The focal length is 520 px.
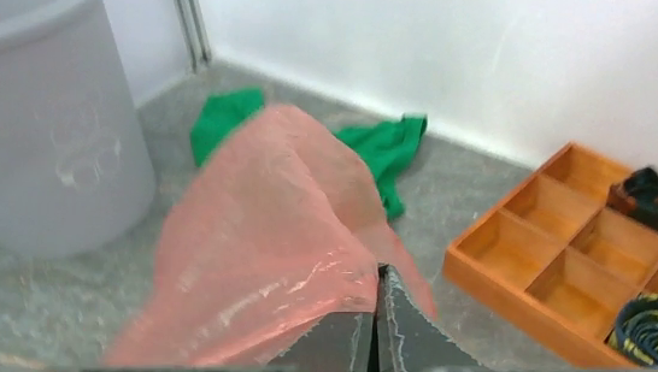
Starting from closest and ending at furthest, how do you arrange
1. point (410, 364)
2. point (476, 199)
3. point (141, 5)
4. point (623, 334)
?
point (410, 364), point (623, 334), point (476, 199), point (141, 5)

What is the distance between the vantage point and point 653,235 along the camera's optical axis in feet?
1.716

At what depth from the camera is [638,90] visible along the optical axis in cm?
57.8

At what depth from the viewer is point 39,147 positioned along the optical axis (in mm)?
523

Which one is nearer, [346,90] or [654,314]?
[654,314]

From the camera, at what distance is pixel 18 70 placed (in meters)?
0.462

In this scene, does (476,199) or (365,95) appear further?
(365,95)

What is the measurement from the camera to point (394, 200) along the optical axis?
2.064ft

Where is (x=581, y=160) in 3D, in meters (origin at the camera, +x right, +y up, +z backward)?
(0.325, 0.033, -0.643)

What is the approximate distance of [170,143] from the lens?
0.784 m

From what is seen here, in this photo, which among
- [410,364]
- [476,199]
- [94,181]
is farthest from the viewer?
[476,199]

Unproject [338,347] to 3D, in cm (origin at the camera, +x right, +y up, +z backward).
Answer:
(0.2, -2.7, -8.5)

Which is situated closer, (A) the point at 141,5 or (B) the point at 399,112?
(B) the point at 399,112

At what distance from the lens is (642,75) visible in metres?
0.565

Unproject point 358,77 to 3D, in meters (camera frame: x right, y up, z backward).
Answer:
(0.048, 0.168, -0.823)

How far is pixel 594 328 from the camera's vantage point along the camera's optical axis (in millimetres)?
490

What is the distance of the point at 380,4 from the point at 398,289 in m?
0.675

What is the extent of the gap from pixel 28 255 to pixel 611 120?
0.711 metres

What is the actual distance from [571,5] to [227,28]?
0.588 m

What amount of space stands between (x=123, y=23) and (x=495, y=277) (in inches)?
28.33

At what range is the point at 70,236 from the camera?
61.1 cm

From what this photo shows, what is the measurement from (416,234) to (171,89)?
20.19 inches

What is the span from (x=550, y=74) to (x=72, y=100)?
0.531m
